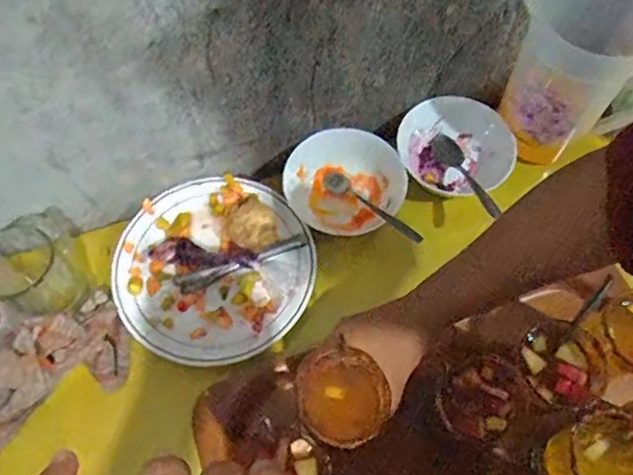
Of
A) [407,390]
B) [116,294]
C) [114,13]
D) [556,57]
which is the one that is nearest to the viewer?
[114,13]

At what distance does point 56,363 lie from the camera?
22.55 inches

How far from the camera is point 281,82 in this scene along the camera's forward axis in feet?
1.90

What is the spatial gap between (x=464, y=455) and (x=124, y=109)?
0.45 metres

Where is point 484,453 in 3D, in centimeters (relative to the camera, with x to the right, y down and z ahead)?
(14.9, 19.1, 48.3)

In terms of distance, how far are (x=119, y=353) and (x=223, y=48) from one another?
0.34m

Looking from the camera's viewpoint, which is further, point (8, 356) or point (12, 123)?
point (8, 356)

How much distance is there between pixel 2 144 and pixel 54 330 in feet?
0.62

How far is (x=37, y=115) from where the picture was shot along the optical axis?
0.50 metres

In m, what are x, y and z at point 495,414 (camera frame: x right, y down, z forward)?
(0.158, 0.156, 0.482)

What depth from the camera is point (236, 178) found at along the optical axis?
680 mm

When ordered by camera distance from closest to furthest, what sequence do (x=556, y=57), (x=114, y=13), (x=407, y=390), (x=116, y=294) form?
1. (x=114, y=13)
2. (x=407, y=390)
3. (x=556, y=57)
4. (x=116, y=294)

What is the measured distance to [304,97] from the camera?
0.62 m

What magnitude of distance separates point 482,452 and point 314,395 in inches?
6.18

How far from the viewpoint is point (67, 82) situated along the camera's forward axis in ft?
1.59

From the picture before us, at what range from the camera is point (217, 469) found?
0.766 ft

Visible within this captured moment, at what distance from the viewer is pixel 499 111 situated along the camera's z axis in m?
0.70

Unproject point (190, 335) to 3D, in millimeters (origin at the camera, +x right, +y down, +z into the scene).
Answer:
(-138, 107, 610)

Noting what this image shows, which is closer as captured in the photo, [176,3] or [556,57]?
[176,3]

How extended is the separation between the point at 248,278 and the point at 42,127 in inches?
9.98

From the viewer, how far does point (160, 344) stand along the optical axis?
599mm

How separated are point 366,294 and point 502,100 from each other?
0.978 feet

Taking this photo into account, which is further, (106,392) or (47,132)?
(106,392)
